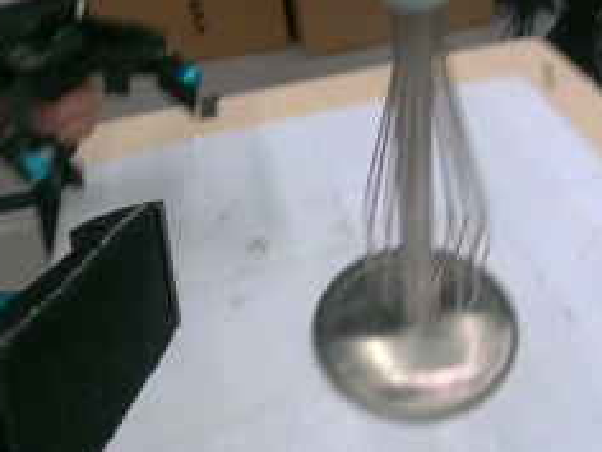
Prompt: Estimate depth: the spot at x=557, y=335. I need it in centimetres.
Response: 37.3 centimetres

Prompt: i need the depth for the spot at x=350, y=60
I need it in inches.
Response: 81.4 inches

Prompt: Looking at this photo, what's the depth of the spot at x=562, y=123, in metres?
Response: 0.539 metres

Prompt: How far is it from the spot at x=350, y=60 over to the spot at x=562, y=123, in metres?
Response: 1.618 metres

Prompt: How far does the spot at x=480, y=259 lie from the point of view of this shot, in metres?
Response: 0.431 metres

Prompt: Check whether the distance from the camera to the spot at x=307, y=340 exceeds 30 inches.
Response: No

